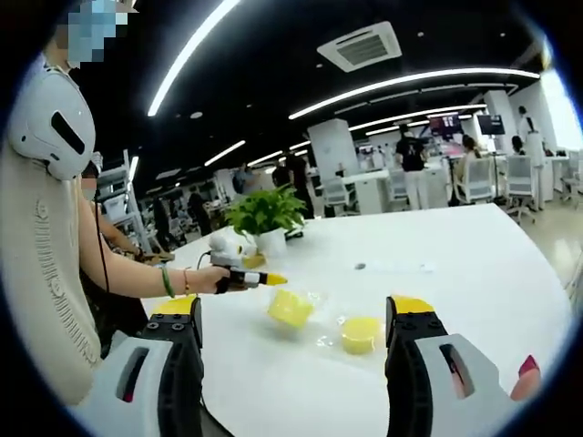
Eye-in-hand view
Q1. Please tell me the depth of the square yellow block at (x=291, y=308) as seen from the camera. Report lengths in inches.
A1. 15.8 inches

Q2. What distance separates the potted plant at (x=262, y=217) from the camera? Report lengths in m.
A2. 0.771 meters

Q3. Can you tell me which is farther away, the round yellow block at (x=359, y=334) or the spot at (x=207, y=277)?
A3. The spot at (x=207, y=277)

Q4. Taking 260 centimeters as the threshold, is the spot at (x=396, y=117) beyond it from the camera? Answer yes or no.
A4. Yes

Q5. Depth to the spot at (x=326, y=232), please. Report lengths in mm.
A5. 1038 millimeters

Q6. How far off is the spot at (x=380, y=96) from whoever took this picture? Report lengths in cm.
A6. 414.7 centimeters

